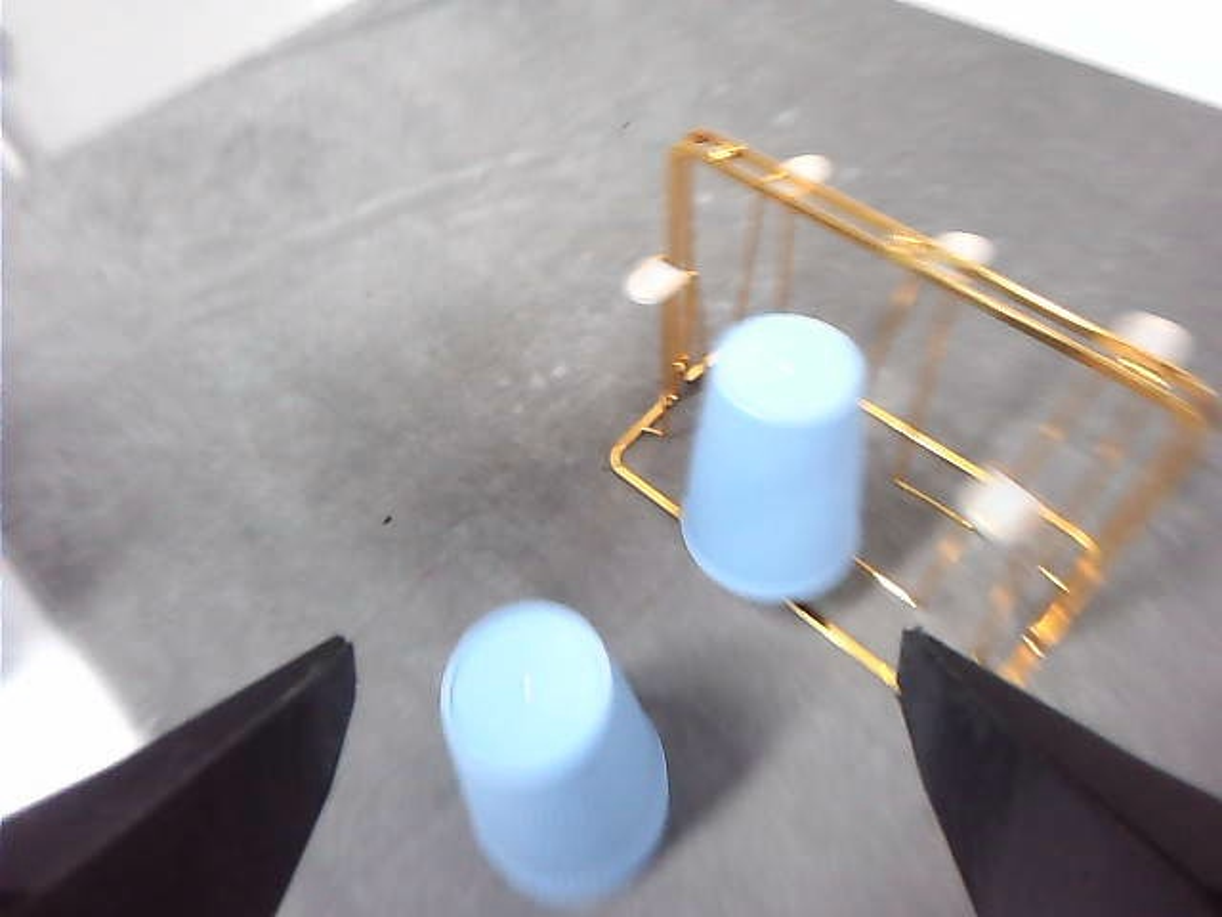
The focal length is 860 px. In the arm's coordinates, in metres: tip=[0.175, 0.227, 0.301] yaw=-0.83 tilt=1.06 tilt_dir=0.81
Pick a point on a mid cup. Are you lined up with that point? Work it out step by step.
Mid cup: pixel (774, 461)
Spot straight below the gripper: below the image
Error right in the image: about 0.038 m
Error up in the image: about 0.150 m
Image right, in the arm's axes = (cos(yaw), sin(yaw)) = (cos(-0.83), sin(-0.83)) = (0.675, -0.738)
Image up, in the arm's axes = (-sin(yaw), cos(yaw)) = (0.738, 0.675)
Move = error right * image right + error up * image up = 0.038 * (0.675, -0.738) + 0.150 * (0.738, 0.675) = (0.136, 0.073) m
Target = tip + move = (0.175, 0.227) + (0.136, 0.073) = (0.311, 0.300) m
Distance to move = sqrt(0.136^2 + 0.073^2) = 0.154 m
Lined up (within 0.02 m)? 0.154 >= 0.02, so no
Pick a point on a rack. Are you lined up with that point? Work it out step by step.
Rack: pixel (917, 268)
Spot straight below the gripper: below the image
Error right in the image: about 0.094 m
Error up in the image: about 0.201 m
Image right, in the arm's axes = (cos(yaw), sin(yaw)) = (cos(-0.83), sin(-0.83)) = (0.675, -0.738)
Image up, in the arm's axes = (-sin(yaw), cos(yaw)) = (0.738, 0.675)
Move = error right * image right + error up * image up = 0.094 * (0.675, -0.738) + 0.201 * (0.738, 0.675) = (0.212, 0.066) m
Target = tip + move = (0.175, 0.227) + (0.212, 0.066) = (0.387, 0.293) m
Distance to move = sqrt(0.212^2 + 0.066^2) = 0.222 m
Lined up (within 0.02 m)? 0.222 >= 0.02, so no
